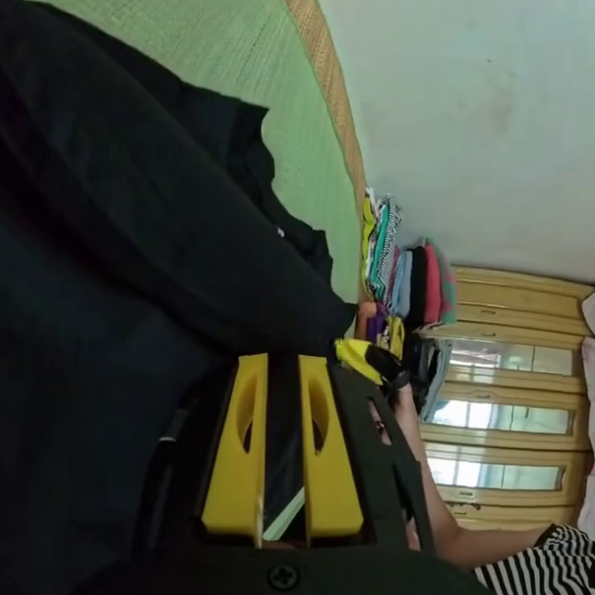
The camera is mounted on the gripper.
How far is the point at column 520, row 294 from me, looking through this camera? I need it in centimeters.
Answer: 169.2 centimeters.
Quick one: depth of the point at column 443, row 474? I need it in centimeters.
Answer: 152.7 centimeters.
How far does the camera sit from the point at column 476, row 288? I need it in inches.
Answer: 70.9 inches.
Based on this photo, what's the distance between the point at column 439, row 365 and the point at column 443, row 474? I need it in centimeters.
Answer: 91.7 centimeters.
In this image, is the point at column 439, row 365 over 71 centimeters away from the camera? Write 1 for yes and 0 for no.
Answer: 1
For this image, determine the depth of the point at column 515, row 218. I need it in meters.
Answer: 1.271 meters.
